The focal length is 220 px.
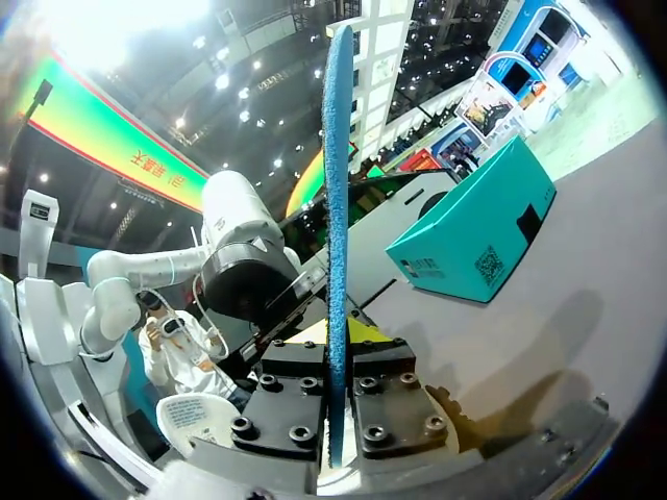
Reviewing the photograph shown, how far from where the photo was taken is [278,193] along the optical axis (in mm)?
7474

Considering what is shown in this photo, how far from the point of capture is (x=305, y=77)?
5207mm

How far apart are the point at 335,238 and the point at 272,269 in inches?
4.64

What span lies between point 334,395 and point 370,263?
2.54 meters

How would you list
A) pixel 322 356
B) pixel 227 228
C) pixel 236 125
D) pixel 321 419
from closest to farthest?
pixel 321 419
pixel 322 356
pixel 227 228
pixel 236 125

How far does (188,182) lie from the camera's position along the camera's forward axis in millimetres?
5037

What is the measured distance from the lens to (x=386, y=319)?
546 mm

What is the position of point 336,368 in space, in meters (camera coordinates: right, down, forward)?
(-0.001, 0.051, 0.077)

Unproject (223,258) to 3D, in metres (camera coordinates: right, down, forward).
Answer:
(-0.092, 0.015, 0.160)

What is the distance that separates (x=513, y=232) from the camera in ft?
0.85

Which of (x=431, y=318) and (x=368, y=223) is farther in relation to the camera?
(x=368, y=223)

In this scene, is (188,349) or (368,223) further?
(368,223)

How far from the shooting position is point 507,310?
0.653ft

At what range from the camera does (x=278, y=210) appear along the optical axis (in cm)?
746.9

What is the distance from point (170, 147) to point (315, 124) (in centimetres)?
472.1

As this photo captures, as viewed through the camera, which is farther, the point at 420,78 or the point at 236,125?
the point at 420,78

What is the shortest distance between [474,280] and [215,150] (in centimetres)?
686.1

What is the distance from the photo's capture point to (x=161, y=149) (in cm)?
397.7

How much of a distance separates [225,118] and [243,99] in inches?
28.13

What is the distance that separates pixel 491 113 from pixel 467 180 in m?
7.02

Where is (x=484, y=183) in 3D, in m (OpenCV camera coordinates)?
(0.216, -0.083, 0.269)

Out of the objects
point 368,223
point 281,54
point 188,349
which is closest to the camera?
point 188,349

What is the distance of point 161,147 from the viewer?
3954 mm
